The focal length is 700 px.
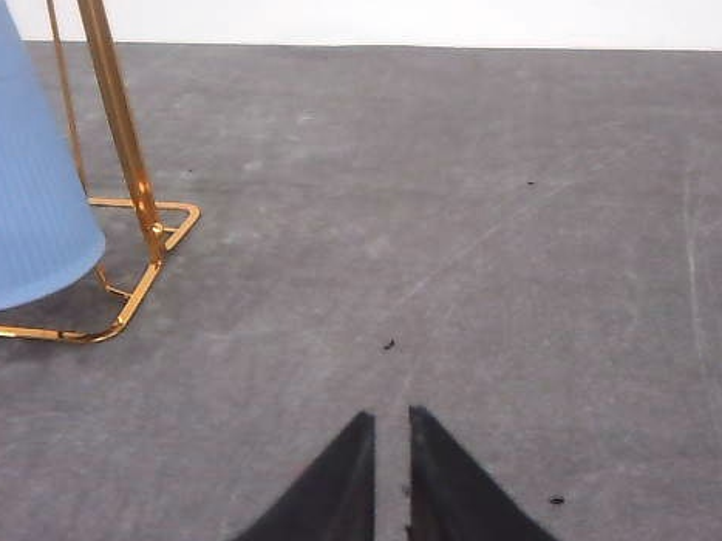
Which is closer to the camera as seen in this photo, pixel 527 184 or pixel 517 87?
pixel 527 184

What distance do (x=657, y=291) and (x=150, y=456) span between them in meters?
0.24

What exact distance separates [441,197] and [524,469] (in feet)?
0.69

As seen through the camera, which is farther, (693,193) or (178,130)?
(178,130)

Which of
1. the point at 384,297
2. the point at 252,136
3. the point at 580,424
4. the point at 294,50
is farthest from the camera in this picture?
the point at 294,50

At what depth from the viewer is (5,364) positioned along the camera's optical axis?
1.032ft

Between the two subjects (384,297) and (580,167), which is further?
(580,167)

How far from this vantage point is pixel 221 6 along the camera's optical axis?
694 mm

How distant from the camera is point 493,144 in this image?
0.49m

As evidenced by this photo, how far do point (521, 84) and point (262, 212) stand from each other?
0.937 feet

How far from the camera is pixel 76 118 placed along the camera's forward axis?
0.55 m

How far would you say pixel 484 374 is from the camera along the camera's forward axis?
0.29 m

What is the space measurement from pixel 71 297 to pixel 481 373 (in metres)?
0.20

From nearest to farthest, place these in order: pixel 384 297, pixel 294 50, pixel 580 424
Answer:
pixel 580 424 → pixel 384 297 → pixel 294 50

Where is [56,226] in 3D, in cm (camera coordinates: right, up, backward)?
(-12.0, 1.7, -28.2)

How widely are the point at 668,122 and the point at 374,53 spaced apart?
28.6 centimetres

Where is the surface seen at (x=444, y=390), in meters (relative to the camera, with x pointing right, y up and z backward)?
(0.035, -0.050, -0.288)

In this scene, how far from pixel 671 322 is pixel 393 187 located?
188 mm

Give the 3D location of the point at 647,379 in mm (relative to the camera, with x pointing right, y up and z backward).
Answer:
(119, -45, -288)

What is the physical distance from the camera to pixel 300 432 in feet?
0.90

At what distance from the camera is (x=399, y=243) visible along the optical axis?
385 millimetres

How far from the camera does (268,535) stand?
83 mm

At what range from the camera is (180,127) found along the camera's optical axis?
1.752 feet
